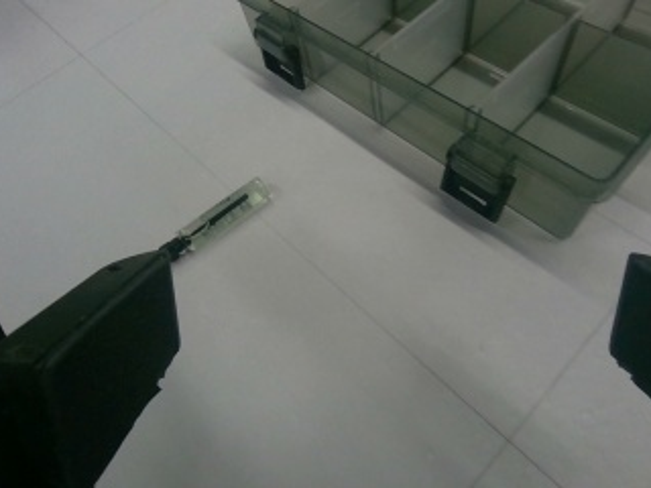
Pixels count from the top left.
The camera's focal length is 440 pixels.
1. What's the extra depth of the spot at pixel x=204, y=267 beyond the spot at pixel x=499, y=438 (cm)? Roughly is fine.
5
2. What's the extra depth of the spot at pixel x=45, y=232 beyond the spot at pixel x=641, y=169 (cm)? Roughly is fine.
4
3. What's the extra depth of the spot at pixel x=312, y=240 beyond the spot at pixel x=86, y=326 (cm)? Roughly is fine.
12
4. From the spot at pixel x=499, y=438, how far is the spot at pixel x=45, y=232 (cm)? Roughly is fine.
21
5. Any idea how far the spot at pixel x=515, y=100 is from the spot at pixel x=641, y=169 (cm)? Roughly is fine.
6
